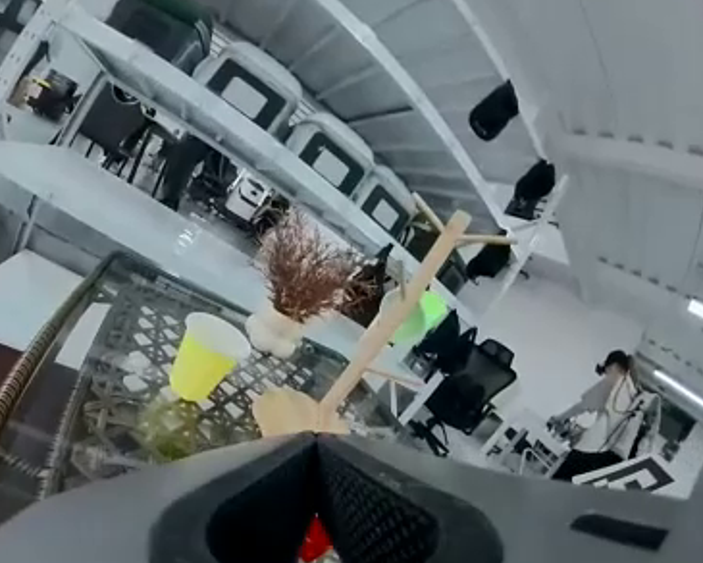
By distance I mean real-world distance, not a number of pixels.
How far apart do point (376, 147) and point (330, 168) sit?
0.566 m

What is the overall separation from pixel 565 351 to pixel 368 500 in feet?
16.891

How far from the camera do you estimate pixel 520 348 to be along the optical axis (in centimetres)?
430.8

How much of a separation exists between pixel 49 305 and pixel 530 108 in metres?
2.912

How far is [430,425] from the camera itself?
2.213 metres

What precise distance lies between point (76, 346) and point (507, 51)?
2.457m

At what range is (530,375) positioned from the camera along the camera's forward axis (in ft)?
13.385

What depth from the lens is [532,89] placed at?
176.6 cm

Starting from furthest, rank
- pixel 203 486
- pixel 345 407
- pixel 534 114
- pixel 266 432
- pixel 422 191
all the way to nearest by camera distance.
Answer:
pixel 534 114 → pixel 422 191 → pixel 345 407 → pixel 266 432 → pixel 203 486

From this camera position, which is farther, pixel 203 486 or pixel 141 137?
pixel 141 137

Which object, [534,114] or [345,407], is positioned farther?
[534,114]

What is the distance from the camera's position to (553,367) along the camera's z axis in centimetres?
394.2

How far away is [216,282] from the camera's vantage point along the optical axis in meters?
0.751

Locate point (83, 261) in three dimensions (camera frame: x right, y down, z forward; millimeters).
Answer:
(-1161, -102, 958)

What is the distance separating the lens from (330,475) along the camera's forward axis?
0.092m

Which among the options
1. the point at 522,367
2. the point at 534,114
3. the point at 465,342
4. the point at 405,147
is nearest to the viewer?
the point at 405,147

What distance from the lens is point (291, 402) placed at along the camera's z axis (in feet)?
1.235

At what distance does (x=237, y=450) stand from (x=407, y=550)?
2.39 inches

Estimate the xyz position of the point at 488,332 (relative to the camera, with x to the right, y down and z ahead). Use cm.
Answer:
(230.0, 83.4, 469.5)

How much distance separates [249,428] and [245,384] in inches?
3.69

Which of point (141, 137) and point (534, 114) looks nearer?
point (141, 137)

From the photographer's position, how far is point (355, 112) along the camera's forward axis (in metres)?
1.177

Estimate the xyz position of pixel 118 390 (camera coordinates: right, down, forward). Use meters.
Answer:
(-0.218, 0.104, 0.212)
